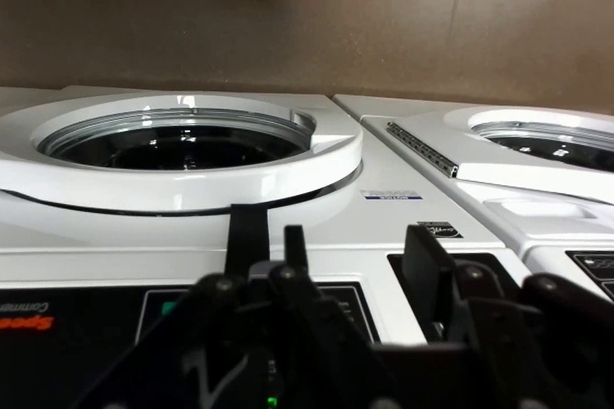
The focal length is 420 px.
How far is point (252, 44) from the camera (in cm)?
103.7
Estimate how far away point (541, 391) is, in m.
0.072
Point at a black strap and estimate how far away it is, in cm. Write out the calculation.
Position in the image: (248, 237)
Endpoints: (228, 238), (269, 243)
Apparent size = sqrt((269 - 228)^2 + (243 - 238)^2) = 41 px
Actual size ≈ 3.8 cm
Depth = focal length * actual size / apparent size = 420 * 3.8 / 41 = 38.9 cm
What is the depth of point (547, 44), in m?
1.098
